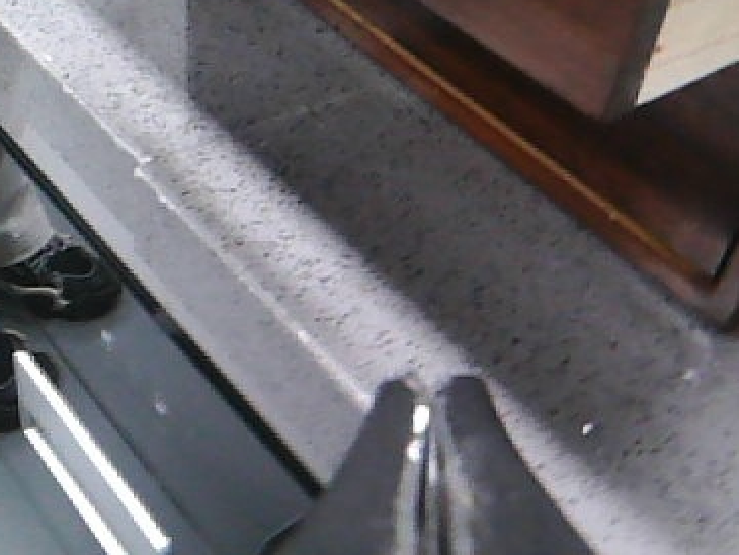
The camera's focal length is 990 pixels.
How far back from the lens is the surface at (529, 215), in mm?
about 354 mm
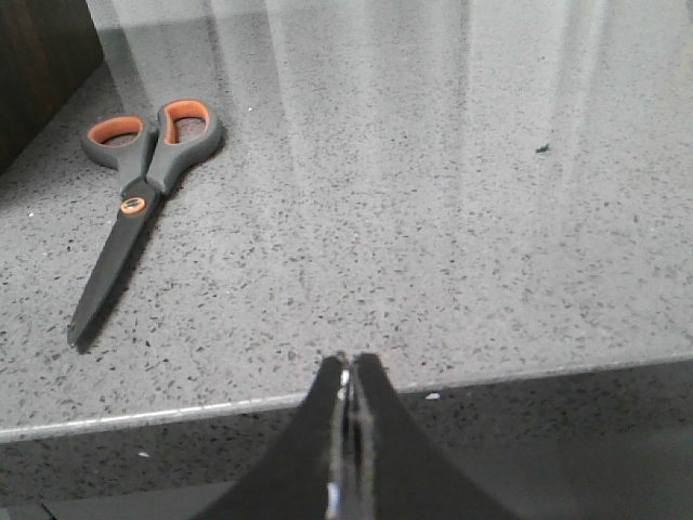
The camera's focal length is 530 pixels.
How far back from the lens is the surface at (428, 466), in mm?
about 73 mm
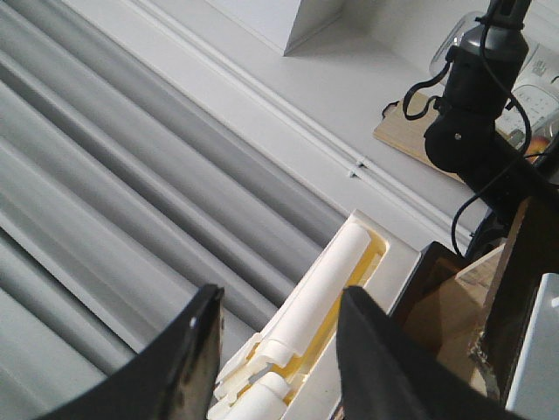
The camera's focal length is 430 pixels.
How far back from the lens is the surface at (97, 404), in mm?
about 62 mm
